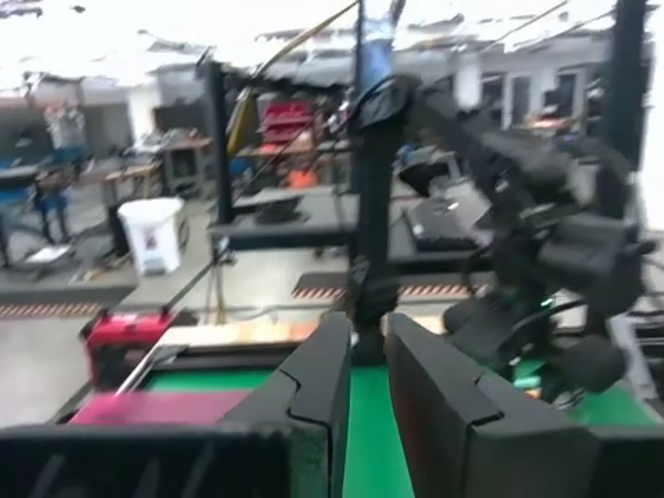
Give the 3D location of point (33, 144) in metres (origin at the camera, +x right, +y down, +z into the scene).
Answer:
(-2.579, -0.904, 3.824)

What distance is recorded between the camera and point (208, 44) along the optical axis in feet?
15.943

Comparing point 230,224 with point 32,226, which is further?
point 32,226

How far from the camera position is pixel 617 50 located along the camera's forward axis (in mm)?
588

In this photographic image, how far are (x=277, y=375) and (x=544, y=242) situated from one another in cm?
38.7

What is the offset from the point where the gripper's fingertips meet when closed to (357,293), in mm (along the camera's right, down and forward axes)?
(30, 48, 574)

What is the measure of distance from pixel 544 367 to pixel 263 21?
16.927 ft

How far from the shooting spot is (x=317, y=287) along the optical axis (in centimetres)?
335.4

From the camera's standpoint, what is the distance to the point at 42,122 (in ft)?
12.627

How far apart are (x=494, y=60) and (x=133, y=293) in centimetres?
429.6

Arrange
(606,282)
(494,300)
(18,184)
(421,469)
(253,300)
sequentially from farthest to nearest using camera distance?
1. (18,184)
2. (253,300)
3. (494,300)
4. (606,282)
5. (421,469)

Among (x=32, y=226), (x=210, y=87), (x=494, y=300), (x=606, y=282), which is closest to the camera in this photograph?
(x=606, y=282)

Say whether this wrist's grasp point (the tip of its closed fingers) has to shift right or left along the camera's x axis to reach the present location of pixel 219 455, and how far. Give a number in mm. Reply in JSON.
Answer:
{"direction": "left", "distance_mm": 18}

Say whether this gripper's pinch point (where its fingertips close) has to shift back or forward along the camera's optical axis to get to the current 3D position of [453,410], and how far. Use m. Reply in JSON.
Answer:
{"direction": "back", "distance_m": 0.045}

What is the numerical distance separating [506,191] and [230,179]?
0.839 meters

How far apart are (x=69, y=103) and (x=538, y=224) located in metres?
5.490

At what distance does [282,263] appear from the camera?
3.951 metres

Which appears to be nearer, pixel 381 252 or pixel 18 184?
pixel 381 252

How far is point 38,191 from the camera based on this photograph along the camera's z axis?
164.14 inches

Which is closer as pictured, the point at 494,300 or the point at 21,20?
the point at 494,300

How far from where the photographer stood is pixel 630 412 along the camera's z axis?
1.886 ft

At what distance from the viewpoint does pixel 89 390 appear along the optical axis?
223.4cm

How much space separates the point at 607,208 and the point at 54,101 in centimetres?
547.8

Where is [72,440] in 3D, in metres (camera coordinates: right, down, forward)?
(-0.020, 0.015, 0.034)

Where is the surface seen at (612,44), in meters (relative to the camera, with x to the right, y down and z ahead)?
(0.369, -0.269, 0.591)

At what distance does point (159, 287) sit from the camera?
11.663ft

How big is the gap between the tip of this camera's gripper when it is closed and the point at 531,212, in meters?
0.341
